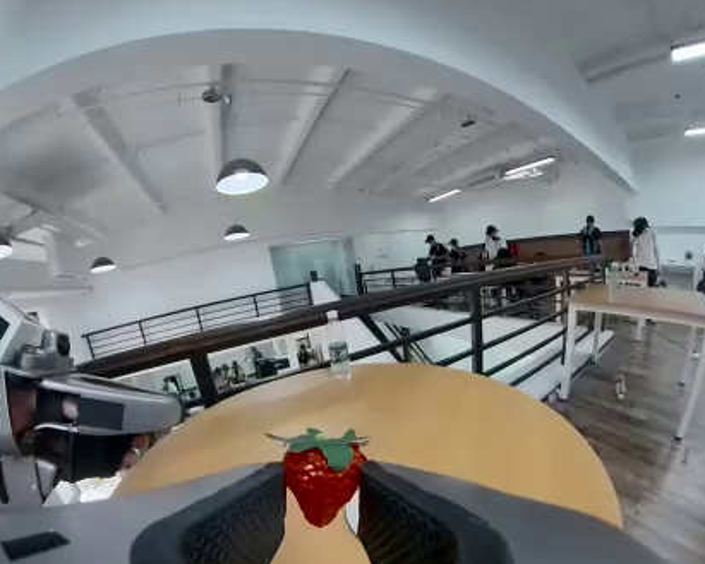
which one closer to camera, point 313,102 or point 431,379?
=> Point 431,379.
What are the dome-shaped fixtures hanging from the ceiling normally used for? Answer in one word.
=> Lighting
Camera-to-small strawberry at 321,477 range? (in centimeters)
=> 8.5 centimetres.
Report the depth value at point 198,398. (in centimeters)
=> 75.4 centimetres.
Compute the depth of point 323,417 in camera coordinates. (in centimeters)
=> 58.3 centimetres.
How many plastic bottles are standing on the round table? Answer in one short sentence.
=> There is one bottle on the round table.
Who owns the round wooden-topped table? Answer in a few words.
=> Can't tell from the photo.
